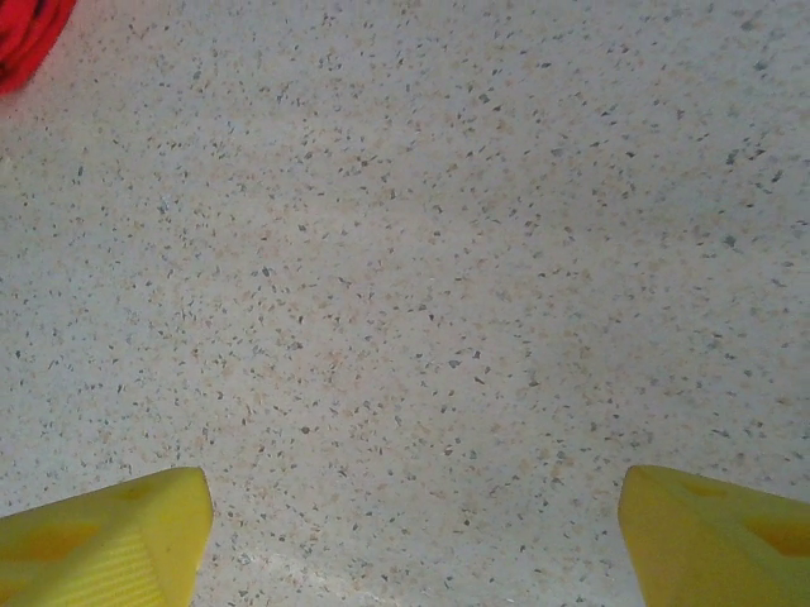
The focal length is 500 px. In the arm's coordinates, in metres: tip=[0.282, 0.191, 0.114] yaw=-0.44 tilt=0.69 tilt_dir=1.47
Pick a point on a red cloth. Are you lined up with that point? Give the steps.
Red cloth: pixel (32, 24)
Where the gripper would land if lowered vertically: (485, 444)
Error right in the picture: about -0.244 m
Error up in the picture: about 0.230 m
Picture right, in the arm's axes = (cos(yaw), sin(yaw)) = (cos(-0.44), sin(-0.44)) = (0.905, -0.426)
Picture up, in the arm's axes = (-sin(yaw), cos(yaw)) = (0.426, 0.905)
Move = error right * picture right + error up * picture up = -0.244 * (0.905, -0.426) + 0.230 * (0.426, 0.905) = (-0.123, 0.312) m
New position = tip + move = (0.282, 0.191) + (-0.123, 0.312) = (0.159, 0.503) m
Length of the move = sqrt((-0.123)^2 + 0.312^2) = 0.335 m
Lined up (within 0.02 m)? 0.335 >= 0.02, so no
